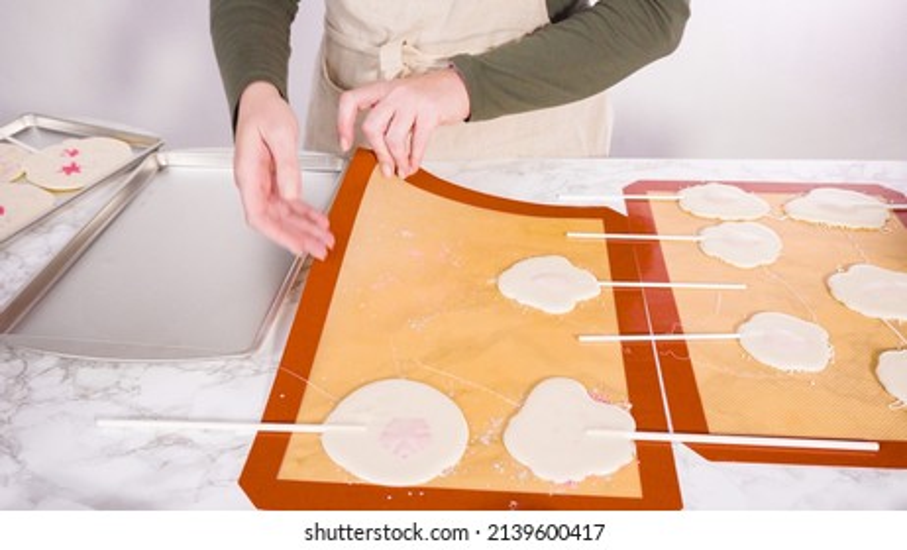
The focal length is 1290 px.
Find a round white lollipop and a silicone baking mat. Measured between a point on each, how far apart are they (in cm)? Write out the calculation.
Round white lollipop: pixel (397, 433), depth ≈ 91.6 cm
Silicone baking mat: pixel (452, 344), depth ≈ 99.7 cm
Gap in the image plane ≈ 7.0 cm
Depth gap = 99.7 - 91.6 = 8.1 cm
Distance = sqrt(gap in the image plane^2 + depth gap^2) = sqrt(7.0^2 + 8.1^2) = 10.7 cm
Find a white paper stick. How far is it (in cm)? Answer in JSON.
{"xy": [739, 440], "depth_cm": 90.9}
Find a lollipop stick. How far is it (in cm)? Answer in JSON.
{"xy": [224, 427], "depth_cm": 92.6}
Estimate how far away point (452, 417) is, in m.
0.925
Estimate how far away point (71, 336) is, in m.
1.017
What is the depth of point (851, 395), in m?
0.949
